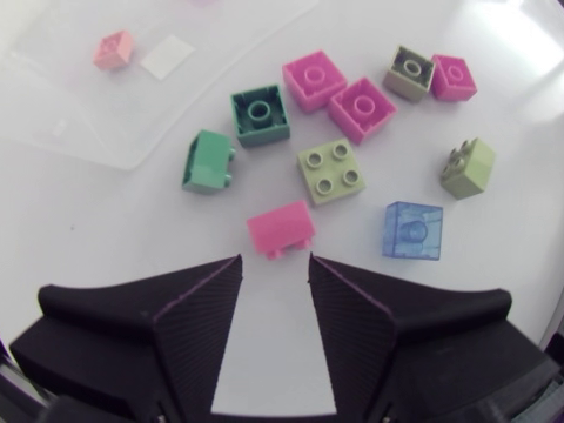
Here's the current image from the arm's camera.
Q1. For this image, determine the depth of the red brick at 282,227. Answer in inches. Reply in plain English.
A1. In camera coordinates, the red brick at 282,227 has a depth of 5.2 in.

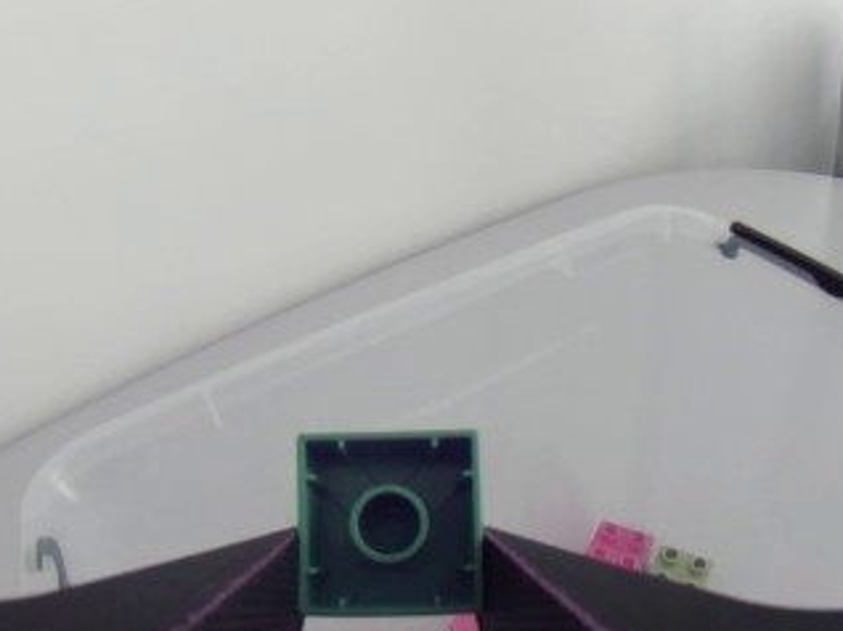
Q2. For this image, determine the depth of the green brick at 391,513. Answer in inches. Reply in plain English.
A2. In camera coordinates, the green brick at 391,513 has a depth of 4.0 in.

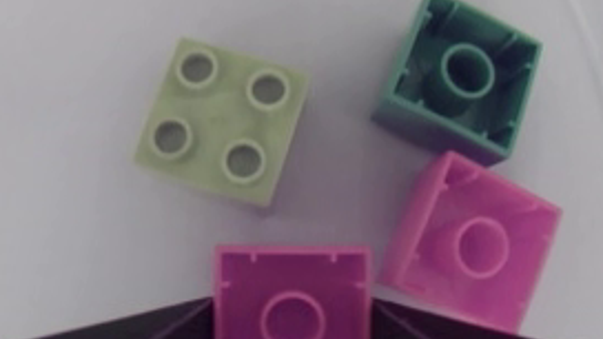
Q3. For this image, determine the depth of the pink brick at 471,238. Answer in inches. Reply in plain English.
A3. In camera coordinates, the pink brick at 471,238 has a depth of 4.2 in.

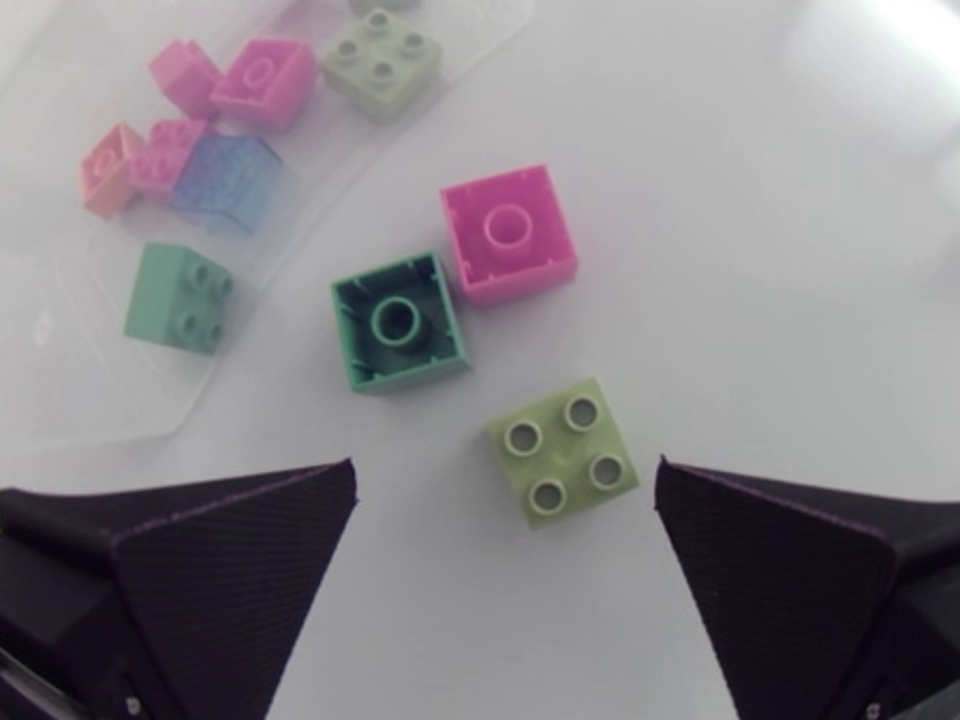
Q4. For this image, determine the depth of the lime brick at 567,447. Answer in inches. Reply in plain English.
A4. In camera coordinates, the lime brick at 567,447 has a depth of 4.8 in.

